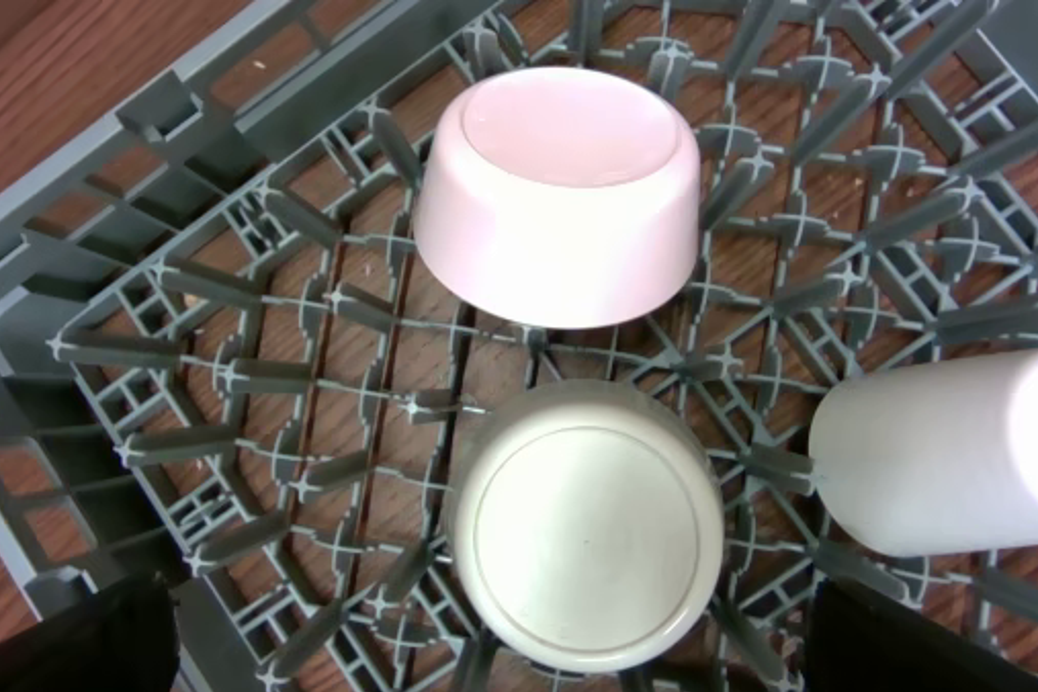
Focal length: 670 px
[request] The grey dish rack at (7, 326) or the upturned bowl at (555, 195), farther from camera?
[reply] The grey dish rack sits farther back.
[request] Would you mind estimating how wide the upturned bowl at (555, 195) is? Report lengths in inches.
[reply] 4.0 in wide.
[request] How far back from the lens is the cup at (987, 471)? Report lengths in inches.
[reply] About 7.8 in.
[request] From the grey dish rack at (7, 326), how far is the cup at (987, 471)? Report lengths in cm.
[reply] It's about 39.5 cm.
